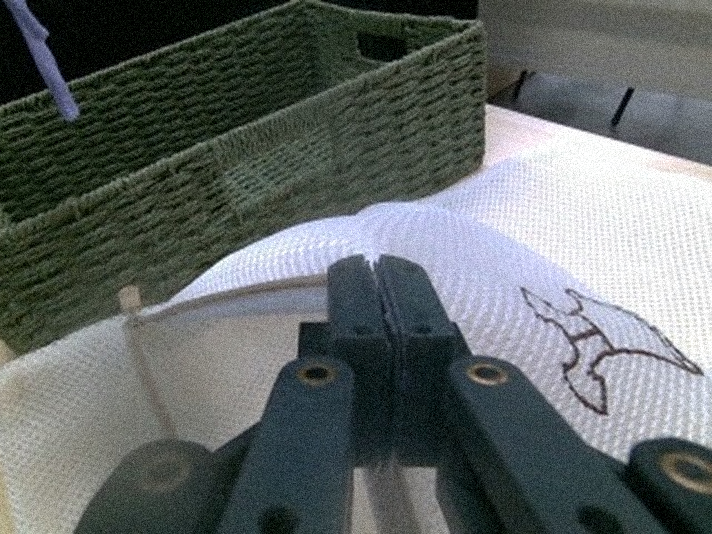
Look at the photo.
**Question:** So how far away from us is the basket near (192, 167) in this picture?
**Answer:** Around 0.273 m.

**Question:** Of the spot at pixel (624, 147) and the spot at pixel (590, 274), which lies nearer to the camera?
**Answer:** The spot at pixel (590, 274).

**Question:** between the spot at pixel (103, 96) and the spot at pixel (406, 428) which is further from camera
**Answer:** The spot at pixel (103, 96).

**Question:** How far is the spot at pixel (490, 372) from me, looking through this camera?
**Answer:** Around 0.076 m.

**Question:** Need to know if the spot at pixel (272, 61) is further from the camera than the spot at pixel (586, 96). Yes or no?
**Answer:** No.

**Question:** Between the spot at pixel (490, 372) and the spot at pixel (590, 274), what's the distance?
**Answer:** Around 0.261 m.

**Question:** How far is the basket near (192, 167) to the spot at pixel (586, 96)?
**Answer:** Around 1.850 m.

